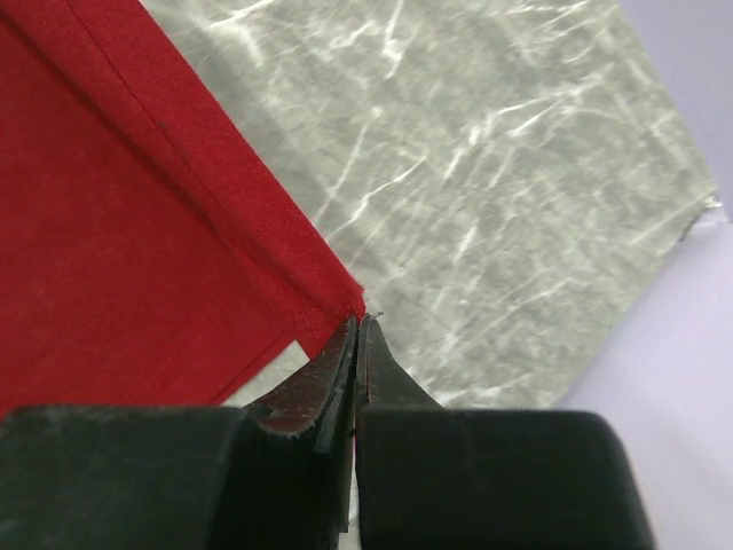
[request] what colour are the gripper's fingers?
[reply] the gripper's fingers are black or dark grey.
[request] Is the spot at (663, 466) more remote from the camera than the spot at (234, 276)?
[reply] yes
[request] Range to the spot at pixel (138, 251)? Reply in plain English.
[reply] The depth of the spot at pixel (138, 251) is 17.5 centimetres.
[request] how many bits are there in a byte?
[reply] eight bits
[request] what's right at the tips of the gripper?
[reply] the corner of a piece of fabric
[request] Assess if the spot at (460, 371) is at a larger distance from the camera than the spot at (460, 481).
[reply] yes
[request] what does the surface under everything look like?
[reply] grey with white marble-like veins
